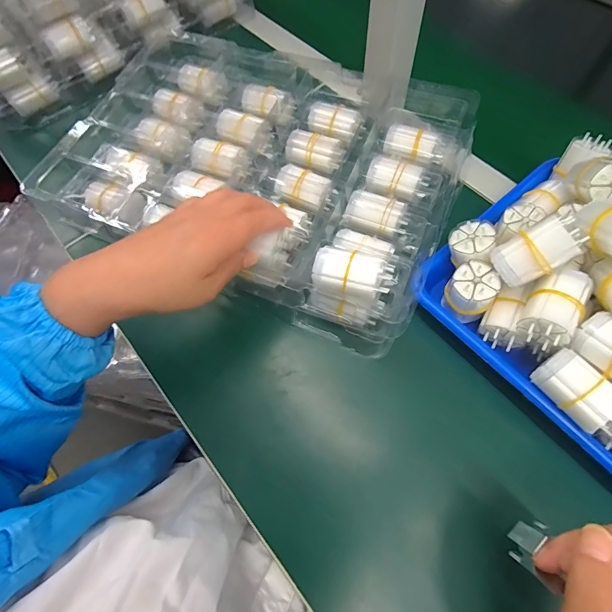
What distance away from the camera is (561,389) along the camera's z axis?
292 mm

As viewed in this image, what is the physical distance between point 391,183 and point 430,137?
73 millimetres

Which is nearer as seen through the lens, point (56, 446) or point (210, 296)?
point (210, 296)

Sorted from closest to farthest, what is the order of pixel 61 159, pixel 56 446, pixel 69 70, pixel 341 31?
pixel 56 446
pixel 61 159
pixel 69 70
pixel 341 31

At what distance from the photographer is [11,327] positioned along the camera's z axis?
0.834ft

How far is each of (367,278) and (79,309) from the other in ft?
0.70

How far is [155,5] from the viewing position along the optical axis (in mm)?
530

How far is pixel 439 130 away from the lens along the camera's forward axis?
1.401ft

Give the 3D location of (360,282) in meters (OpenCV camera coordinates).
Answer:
(0.044, -0.020, 0.314)

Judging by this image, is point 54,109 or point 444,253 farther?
point 54,109

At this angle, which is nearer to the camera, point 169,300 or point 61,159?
point 169,300

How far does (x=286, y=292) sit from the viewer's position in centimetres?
37.2

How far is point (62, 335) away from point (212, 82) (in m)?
0.38

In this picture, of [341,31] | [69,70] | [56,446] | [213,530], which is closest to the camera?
[213,530]

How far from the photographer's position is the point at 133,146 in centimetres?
46.0

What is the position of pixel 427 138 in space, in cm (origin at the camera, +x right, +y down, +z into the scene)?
(13.4, -18.5, 42.4)

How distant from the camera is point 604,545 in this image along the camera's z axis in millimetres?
189

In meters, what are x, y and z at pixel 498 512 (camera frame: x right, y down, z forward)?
(0.163, 0.174, 0.323)

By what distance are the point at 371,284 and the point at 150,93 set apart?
411mm

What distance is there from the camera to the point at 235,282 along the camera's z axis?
398 millimetres

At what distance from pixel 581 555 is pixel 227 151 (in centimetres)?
44.8

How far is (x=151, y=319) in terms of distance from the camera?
384 millimetres

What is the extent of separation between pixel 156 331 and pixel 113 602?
24.1 centimetres
